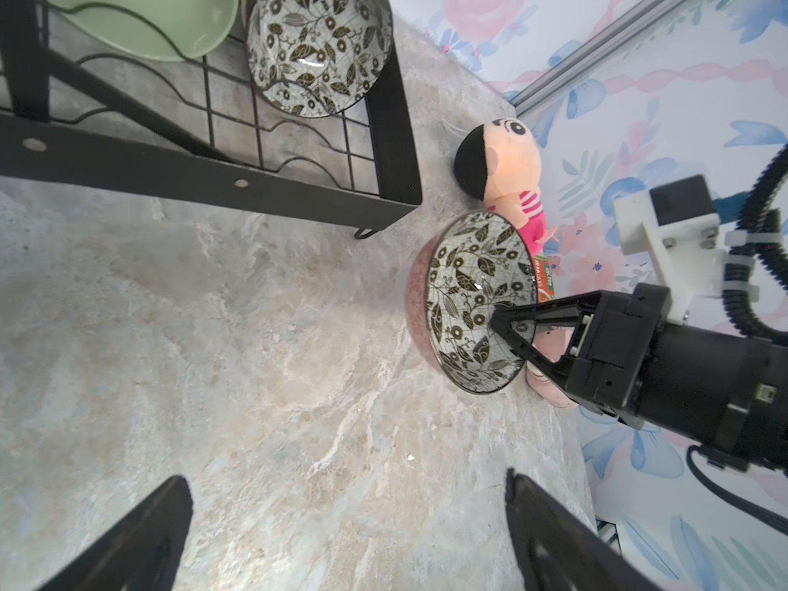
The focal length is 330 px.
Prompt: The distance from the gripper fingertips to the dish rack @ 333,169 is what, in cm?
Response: 29.3 cm

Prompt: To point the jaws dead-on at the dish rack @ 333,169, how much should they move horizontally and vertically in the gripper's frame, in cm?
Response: 1.8 cm to the left / 4.9 cm up

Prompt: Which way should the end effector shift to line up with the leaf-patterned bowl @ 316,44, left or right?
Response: left

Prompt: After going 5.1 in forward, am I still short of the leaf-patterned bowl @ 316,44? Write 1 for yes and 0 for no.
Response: 1

